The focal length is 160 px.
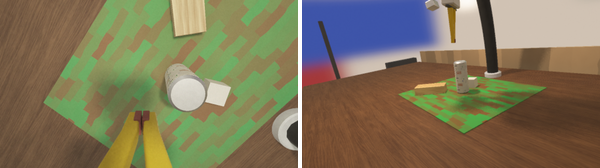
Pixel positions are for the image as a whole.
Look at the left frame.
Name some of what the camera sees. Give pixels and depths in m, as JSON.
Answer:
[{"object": "can", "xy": [185, 89], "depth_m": 0.211}, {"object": "cube", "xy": [216, 92], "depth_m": 0.305}]

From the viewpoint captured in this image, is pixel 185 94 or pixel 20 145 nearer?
pixel 185 94

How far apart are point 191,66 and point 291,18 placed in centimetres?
20.1

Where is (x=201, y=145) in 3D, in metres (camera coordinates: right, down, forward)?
(0.124, 0.145, 0.379)

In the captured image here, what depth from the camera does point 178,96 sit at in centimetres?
21.4

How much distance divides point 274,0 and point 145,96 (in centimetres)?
30.8

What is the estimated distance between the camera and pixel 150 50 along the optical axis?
0.334 metres

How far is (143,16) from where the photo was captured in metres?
0.319

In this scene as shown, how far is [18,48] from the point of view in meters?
0.354

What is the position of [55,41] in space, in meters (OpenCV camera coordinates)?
(-0.201, -0.092, 0.345)

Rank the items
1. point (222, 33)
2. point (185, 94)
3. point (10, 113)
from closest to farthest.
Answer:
point (185, 94) → point (222, 33) → point (10, 113)

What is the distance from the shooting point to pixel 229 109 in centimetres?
35.3

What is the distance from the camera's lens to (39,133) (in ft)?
1.324

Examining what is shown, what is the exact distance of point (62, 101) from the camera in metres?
0.375

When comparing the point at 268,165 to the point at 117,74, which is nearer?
the point at 117,74

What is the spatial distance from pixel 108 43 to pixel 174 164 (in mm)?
326

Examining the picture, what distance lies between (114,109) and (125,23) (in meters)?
0.189

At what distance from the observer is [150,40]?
329mm
